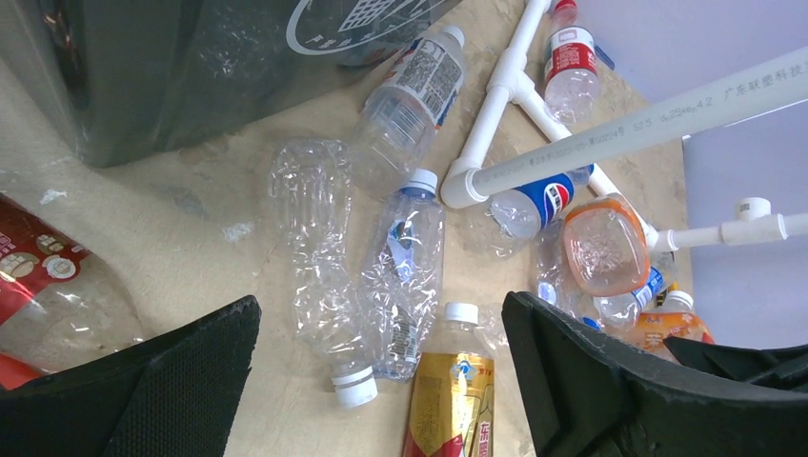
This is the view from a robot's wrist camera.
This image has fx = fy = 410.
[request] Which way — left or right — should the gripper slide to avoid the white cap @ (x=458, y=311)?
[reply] left
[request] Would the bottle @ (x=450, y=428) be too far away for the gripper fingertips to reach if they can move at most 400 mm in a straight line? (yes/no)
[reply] no
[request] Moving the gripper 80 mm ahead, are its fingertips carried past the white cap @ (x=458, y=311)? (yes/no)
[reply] no
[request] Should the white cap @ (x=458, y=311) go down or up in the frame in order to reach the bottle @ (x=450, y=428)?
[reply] down
